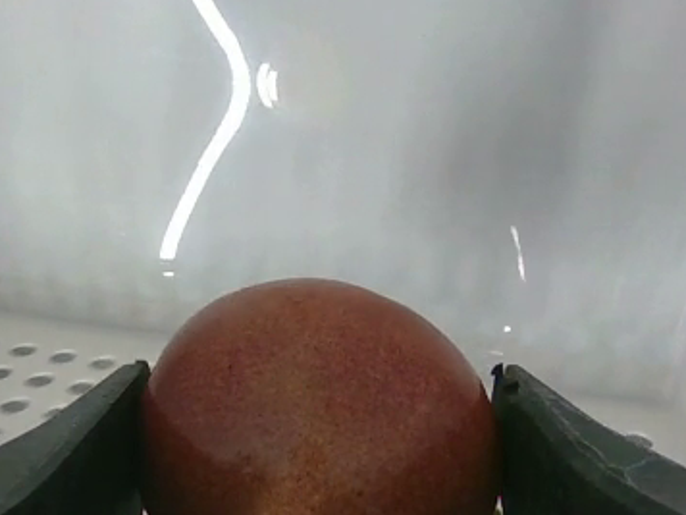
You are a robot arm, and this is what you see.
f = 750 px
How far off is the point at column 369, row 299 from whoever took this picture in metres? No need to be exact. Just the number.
0.13

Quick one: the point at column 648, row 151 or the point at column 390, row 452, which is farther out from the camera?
point at column 648, row 151

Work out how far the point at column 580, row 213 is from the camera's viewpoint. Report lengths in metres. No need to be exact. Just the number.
0.23

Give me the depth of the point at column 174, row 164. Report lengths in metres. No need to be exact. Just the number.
0.25

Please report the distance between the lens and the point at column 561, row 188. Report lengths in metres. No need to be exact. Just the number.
0.23

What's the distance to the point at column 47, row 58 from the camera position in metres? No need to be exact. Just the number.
0.24

